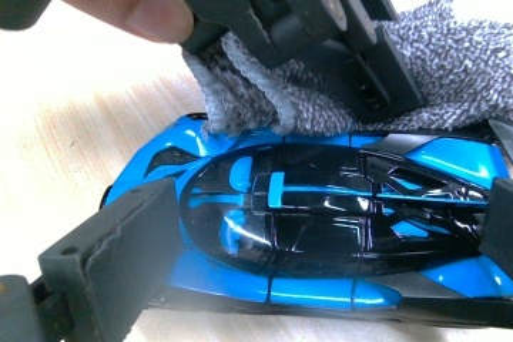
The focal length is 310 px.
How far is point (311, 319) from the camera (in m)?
0.106
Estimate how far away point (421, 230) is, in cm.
9.0
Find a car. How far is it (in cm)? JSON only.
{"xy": [332, 223], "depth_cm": 8.9}
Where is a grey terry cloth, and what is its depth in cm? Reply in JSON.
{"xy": [493, 70], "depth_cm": 10.3}
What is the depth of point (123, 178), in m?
0.102
